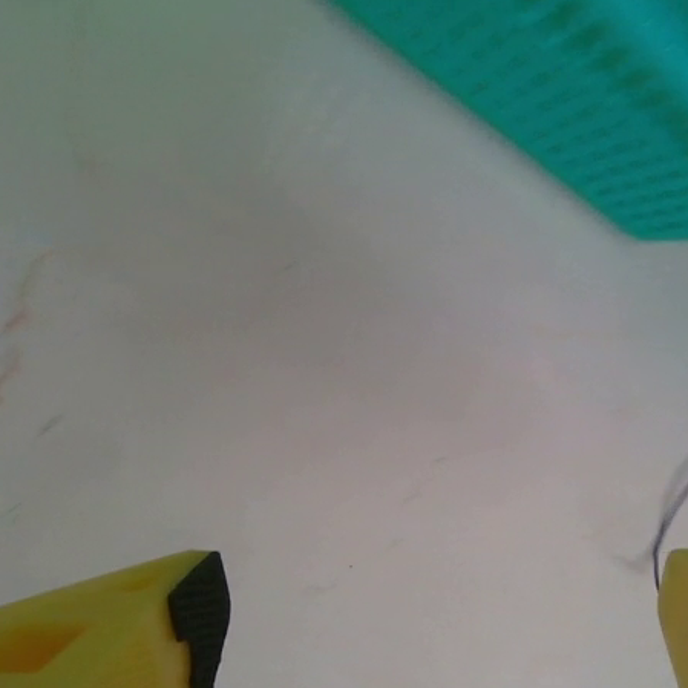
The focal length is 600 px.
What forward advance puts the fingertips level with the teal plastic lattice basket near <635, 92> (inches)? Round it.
6
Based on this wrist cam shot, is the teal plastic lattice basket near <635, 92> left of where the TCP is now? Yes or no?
No.
